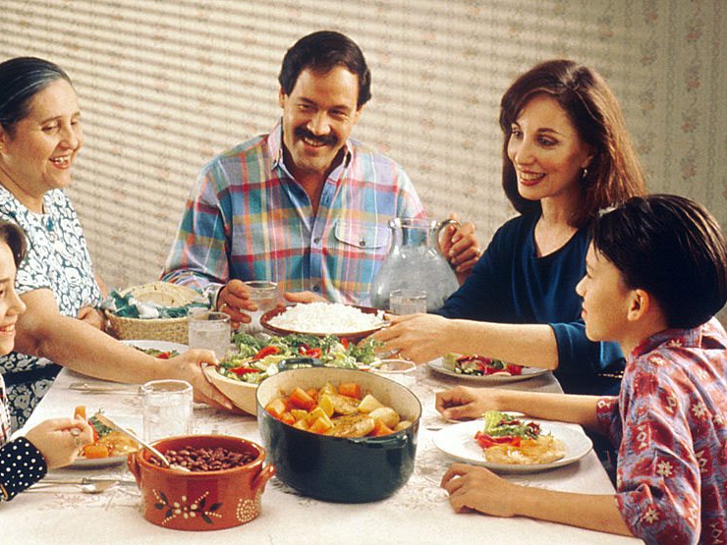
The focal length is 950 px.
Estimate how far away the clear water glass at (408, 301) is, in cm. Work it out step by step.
Endpoints: (389, 302), (427, 302)
Physical span ≈ 8.7 cm
Apparent span = 427 - 389 = 38 px
Distance = focal length × physical span / apparent span = 950 × 8.7 / 38 = 217.5 cm
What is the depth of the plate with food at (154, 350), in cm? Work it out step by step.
Endpoints: (121, 341), (188, 347)
Physical span ≈ 14.3 cm
Apparent span = √((188 - 121)² + (347 - 341)²) = 67 px
Distance = focal length × physical span / apparent span = 950 × 14.3 / 67 = 202.8 cm
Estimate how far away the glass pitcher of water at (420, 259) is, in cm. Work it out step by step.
Endpoints: (423, 219), (423, 312)
Physical span ≈ 21.8 cm
Apparent span = 312 - 219 = 93 px
Distance = focal length × physical span / apparent span = 950 × 21.8 / 93 = 222.7 cm
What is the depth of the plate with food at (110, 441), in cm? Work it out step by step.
Endpoints: (71, 467), (140, 416)
Physical span ≈ 12.9 cm
Apparent span = √((140 - 71)² + (467 - 416)²) = 86 px
Distance = focal length × physical span / apparent span = 950 × 12.9 / 86 = 142.5 cm
